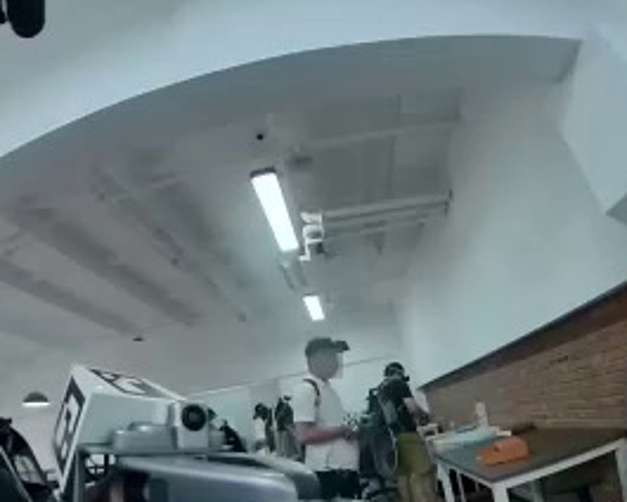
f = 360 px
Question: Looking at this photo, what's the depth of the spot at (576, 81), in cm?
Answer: 111.5 cm

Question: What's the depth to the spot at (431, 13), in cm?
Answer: 111.6 cm

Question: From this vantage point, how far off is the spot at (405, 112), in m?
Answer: 2.661 m

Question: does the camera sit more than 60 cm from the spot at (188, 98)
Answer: yes

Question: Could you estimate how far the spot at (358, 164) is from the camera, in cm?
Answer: 314.7 cm

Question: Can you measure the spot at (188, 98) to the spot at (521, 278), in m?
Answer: 2.085 m

